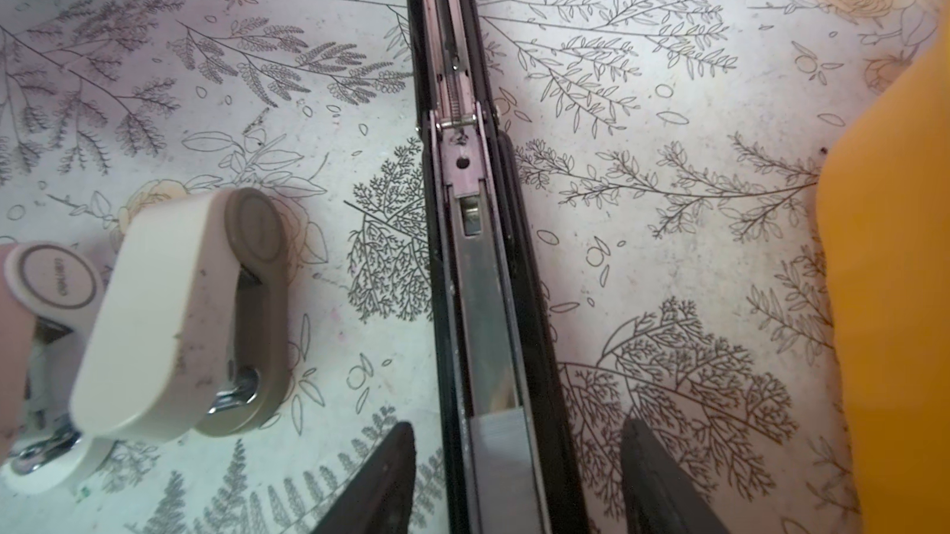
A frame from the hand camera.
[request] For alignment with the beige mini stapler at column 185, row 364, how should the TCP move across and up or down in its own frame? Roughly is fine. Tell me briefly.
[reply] I'd say 75 millimeters left and 18 millimeters up.
